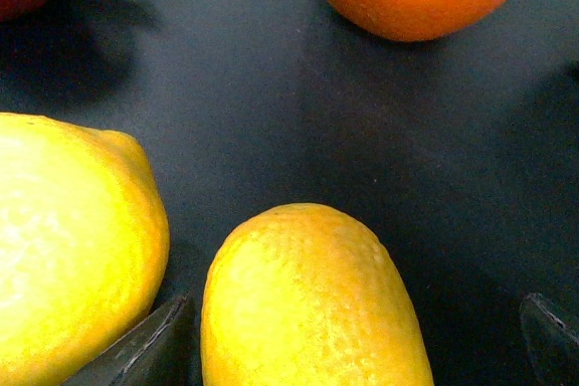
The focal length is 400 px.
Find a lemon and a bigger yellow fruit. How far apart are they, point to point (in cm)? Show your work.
Lemon: pixel (317, 333), depth: about 7.6 cm
Bigger yellow fruit: pixel (59, 263), depth: about 7.3 cm
Gap across the image: about 4.9 cm
Depth gap = 7.6 - 7.3 = 0.3 cm
Distance = sqrt(gap across the image^2 + depth gap^2) = sqrt(4.9^2 + 0.3^2) = 4.9 cm
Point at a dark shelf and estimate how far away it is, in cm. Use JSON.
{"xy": [401, 143], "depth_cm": 16.0}
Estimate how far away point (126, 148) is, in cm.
9.9
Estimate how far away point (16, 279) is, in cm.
6.9
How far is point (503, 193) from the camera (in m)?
0.157
